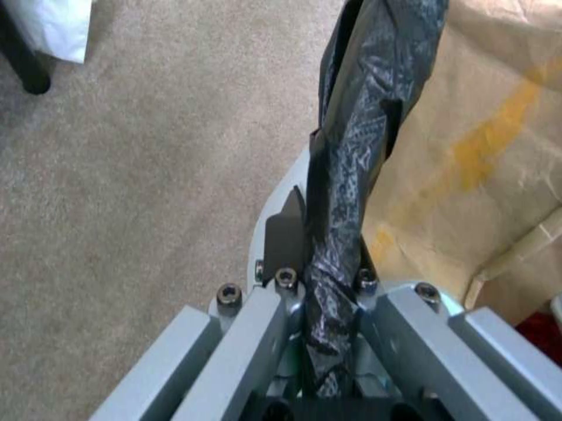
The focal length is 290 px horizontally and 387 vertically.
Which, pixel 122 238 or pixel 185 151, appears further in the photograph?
pixel 185 151

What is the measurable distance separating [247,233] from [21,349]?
0.883ft

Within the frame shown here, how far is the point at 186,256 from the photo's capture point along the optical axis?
378 mm

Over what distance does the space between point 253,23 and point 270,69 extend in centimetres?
6.3

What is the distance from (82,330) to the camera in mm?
321

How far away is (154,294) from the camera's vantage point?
0.356 m

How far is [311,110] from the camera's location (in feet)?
1.605

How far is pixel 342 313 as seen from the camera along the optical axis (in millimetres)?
89

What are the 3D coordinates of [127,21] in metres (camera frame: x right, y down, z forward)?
(-0.209, -0.193, 0.389)

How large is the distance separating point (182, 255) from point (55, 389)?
16.7 centimetres

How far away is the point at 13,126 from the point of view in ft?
1.059

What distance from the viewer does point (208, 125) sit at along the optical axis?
414 millimetres

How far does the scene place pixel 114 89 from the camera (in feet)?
1.213

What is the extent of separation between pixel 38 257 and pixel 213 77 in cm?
27.7

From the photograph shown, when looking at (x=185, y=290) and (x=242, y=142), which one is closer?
(x=185, y=290)

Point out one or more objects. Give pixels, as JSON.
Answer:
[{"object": "black bag", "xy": [363, 117]}, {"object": "brown paper bag", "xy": [485, 145]}]

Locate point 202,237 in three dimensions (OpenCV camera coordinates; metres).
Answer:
(-0.106, 0.029, 0.390)

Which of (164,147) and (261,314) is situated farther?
(164,147)
